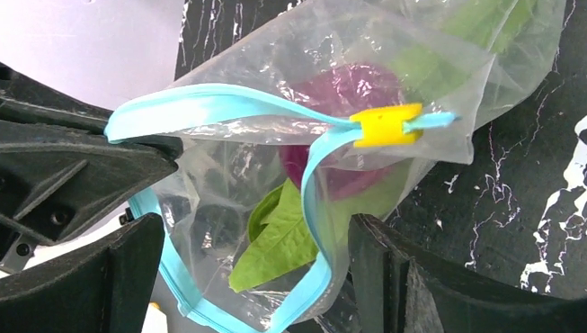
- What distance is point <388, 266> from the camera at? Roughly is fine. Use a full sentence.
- The camera is separated from point <388, 266> by 0.10 meters.
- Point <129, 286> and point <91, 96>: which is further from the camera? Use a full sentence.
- Of point <129, 286> and point <91, 96>, the one farther from the camera is point <91, 96>.
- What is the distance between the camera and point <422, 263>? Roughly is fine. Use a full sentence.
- The camera's distance to point <422, 263> comes out to 0.09 meters.
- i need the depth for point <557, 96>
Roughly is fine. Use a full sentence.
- The depth of point <557, 96> is 0.25 meters.
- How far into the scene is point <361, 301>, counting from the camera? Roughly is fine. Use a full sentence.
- Point <361, 301> sits 0.13 meters from the camera.
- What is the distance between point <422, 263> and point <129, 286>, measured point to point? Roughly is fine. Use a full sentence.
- Point <422, 263> and point <129, 286> sit about 0.08 meters from each other.
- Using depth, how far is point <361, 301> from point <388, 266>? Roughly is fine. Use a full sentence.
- The estimated distance from point <388, 266> to point <361, 301> is 0.03 meters.
